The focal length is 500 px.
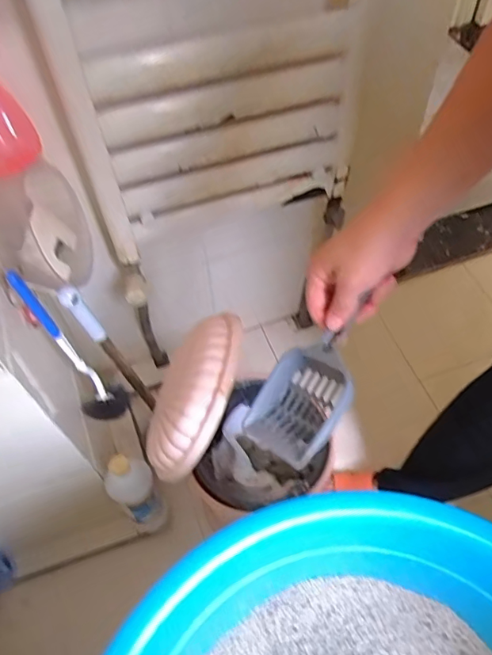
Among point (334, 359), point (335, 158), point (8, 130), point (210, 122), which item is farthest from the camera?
point (335, 158)

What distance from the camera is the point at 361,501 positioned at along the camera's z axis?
426 millimetres

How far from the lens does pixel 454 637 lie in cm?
46.0

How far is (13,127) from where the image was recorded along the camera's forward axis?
672mm

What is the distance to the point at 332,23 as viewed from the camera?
72.4 cm

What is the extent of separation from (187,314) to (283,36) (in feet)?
1.885

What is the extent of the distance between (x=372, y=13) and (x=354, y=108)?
0.138 m

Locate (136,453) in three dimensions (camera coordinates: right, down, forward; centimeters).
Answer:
(-20.7, 24.6, 93.5)

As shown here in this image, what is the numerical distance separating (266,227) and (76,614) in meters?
0.882

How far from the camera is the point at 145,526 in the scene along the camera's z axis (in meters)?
0.970

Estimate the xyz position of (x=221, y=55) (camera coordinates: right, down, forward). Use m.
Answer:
(-0.030, -0.351, 0.698)

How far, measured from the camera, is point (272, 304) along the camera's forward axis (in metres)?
1.246

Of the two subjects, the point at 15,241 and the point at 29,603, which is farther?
the point at 29,603

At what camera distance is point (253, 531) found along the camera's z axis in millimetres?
410

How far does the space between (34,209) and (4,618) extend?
30.12 inches

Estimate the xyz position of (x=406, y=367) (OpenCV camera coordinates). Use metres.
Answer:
(0.391, 0.103, 1.183)

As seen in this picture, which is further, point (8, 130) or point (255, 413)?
point (8, 130)

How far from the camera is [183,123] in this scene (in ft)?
2.441

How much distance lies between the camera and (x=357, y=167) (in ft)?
2.973

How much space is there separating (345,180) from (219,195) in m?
0.232

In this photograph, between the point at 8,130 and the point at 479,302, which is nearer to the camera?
the point at 8,130

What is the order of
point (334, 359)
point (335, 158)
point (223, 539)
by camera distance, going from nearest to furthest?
1. point (223, 539)
2. point (334, 359)
3. point (335, 158)

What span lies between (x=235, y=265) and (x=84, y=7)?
0.535m
